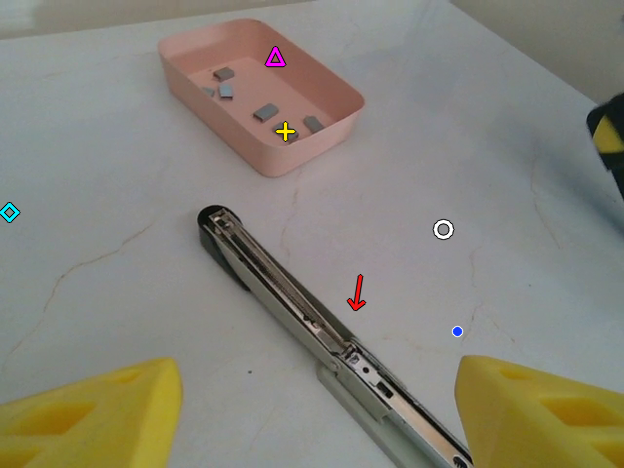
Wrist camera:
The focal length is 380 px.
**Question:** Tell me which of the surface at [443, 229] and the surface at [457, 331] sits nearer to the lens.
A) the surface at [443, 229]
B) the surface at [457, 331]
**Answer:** B) the surface at [457, 331]

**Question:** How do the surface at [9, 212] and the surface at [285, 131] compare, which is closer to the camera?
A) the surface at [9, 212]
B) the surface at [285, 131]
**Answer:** A) the surface at [9, 212]

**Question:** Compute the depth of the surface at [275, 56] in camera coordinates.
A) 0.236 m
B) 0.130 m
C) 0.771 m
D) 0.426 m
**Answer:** D) 0.426 m

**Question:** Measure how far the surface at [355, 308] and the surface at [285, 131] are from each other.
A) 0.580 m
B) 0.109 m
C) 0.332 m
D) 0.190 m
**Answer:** D) 0.190 m

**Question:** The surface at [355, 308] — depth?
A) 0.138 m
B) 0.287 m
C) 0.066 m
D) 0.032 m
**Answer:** B) 0.287 m

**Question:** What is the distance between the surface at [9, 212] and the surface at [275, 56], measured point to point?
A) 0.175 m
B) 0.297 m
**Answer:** B) 0.297 m

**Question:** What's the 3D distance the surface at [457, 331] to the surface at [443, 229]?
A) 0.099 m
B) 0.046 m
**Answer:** A) 0.099 m

